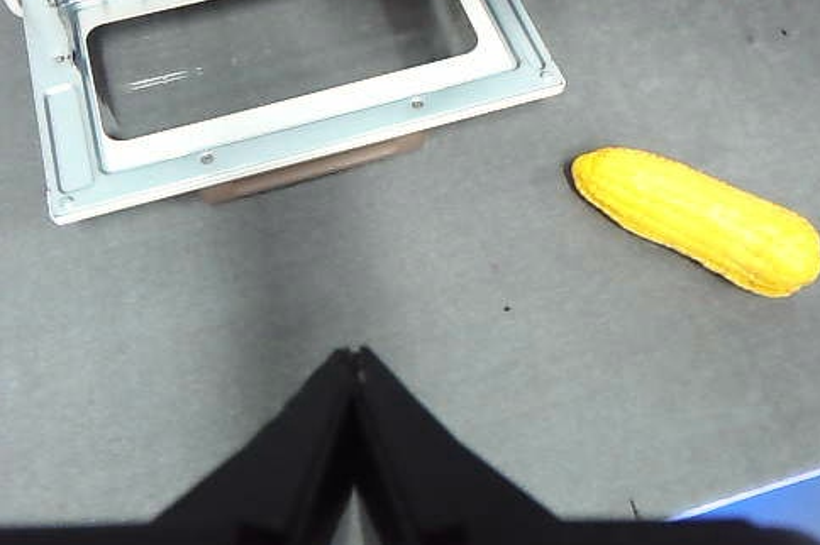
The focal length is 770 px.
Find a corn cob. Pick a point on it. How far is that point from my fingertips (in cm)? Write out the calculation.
Where the fingertips would meet: pixel (357, 402), depth ≈ 12.3 cm
Corn cob: pixel (739, 234), depth ≈ 40.2 cm
Ahead = object depth - fingertip depth = 40.2 - 12.3 = 27.9 cm
Right of the fingertips ≈ 20.1 cm
Down from the fingertips ≈ -2.1 cm
Distance = √(ahead² + right² + down²) = √(27.9² + 20.1² + (-2.1)²) = 34.5 cm
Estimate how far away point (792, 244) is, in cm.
39.6
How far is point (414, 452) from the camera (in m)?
0.092
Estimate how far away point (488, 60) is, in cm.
44.5
